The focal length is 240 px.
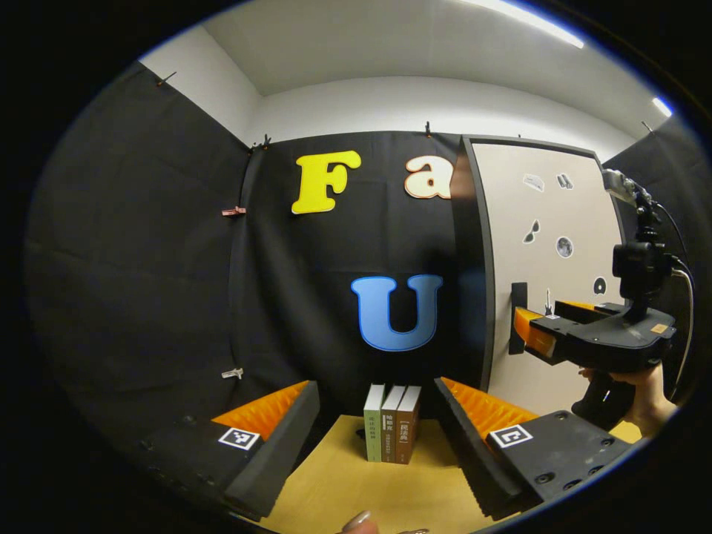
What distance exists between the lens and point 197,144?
1.938 feet

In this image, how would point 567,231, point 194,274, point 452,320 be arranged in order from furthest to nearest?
1. point 452,320
2. point 194,274
3. point 567,231

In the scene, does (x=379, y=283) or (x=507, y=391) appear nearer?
(x=507, y=391)

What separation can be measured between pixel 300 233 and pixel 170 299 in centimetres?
54.3

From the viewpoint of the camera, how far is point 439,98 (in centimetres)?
95.4

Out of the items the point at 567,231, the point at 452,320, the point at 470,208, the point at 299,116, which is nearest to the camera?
the point at 567,231

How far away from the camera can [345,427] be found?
70.9 centimetres

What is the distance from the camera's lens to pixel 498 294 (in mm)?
385

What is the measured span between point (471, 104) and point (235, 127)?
1326 mm

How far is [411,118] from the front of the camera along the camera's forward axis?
3.081 feet

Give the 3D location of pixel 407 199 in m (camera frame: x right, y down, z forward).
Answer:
(0.201, -0.305, 0.886)

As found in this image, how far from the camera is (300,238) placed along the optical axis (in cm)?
88.2

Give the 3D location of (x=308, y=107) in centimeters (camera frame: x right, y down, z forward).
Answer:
(-28.6, -102.1, 104.2)

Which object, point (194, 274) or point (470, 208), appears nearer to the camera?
point (470, 208)

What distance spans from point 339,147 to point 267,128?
0.51 meters

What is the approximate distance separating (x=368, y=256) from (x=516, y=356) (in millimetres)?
629

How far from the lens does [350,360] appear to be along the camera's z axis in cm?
82.7

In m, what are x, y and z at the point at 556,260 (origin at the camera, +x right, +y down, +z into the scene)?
(0.403, -0.017, 0.353)

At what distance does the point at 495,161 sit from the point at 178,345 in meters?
1.00

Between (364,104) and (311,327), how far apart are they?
1261mm

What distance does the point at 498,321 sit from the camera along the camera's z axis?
381 millimetres

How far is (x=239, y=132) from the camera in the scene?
1.01 meters

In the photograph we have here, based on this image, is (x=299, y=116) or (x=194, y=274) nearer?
(x=194, y=274)
